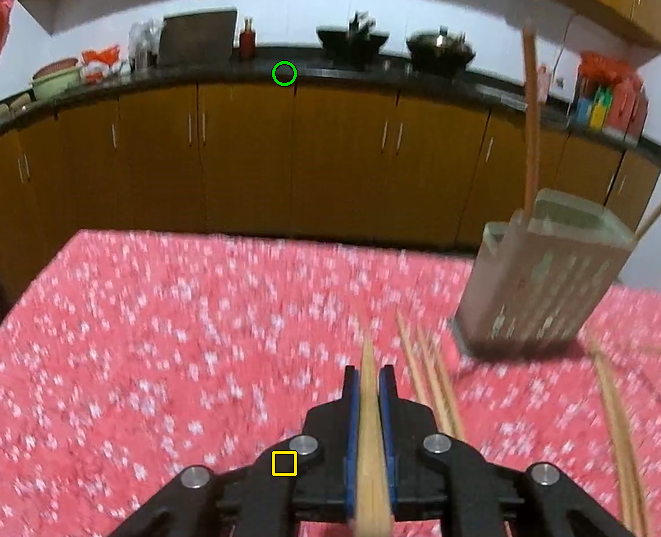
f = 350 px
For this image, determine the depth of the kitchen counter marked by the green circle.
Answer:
1124 mm
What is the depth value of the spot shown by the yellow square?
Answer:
70 mm
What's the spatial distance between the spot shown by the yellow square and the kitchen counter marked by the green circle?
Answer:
1305 mm
